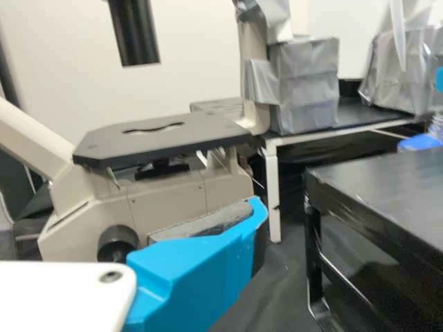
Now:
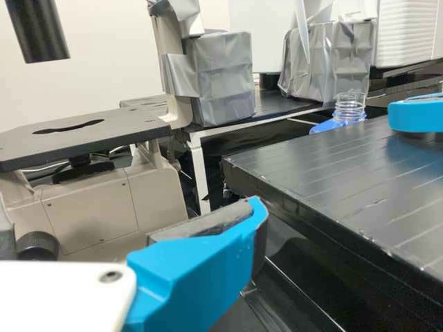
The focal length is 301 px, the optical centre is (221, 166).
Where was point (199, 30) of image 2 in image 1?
[288, 37]
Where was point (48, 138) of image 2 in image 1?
[135, 139]
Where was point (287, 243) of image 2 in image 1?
[365, 265]
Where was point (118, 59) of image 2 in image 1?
[191, 62]
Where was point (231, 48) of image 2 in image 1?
[318, 54]
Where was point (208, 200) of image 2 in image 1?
[278, 210]
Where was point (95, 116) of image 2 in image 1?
[176, 119]
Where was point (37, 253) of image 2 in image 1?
[119, 246]
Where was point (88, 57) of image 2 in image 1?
[165, 60]
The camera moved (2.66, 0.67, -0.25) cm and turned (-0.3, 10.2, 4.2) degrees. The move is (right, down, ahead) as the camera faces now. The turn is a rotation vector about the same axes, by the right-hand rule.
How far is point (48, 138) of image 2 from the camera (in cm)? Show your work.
Same point in image 1: (135, 139)
Lens distortion: small
With the camera's turn undone = (135, 139) rotated by (0.3, -10.2, -4.2) degrees = (71, 144)
Parallax in x = 71 - 48 = 23 px
Pixels from centre = 71 - 221 = -150 px
Depth = (focal length * move right - pixels from centre * move ahead) / parallax = (301 * 2.66 - (-150) * (-0.25)) / 23 = (800.66 - 37.5) / 23 = 763.16 / 23 = 33.2 cm
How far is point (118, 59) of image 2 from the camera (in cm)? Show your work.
Same point in image 1: (191, 62)
Lens distortion: small
With the camera's turn undone = (191, 62) rotated by (0.3, -10.2, -4.2) degrees = (127, 61)
Parallax in x = 127 - 118 = 9 px, too small to triangulate
Depth: about 89.4 cm
